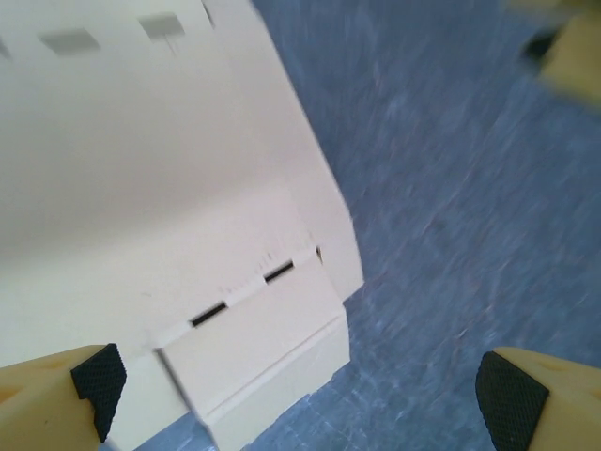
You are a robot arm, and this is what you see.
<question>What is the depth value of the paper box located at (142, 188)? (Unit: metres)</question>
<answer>approximately 0.198 m</answer>
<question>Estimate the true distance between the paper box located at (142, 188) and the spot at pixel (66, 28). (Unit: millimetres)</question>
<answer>approximately 90 mm</answer>
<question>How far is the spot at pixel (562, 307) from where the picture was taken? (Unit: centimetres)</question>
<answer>approximately 36.8 cm</answer>
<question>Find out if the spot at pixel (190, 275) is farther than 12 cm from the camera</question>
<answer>yep</answer>
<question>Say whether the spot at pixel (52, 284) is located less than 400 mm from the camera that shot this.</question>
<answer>yep</answer>
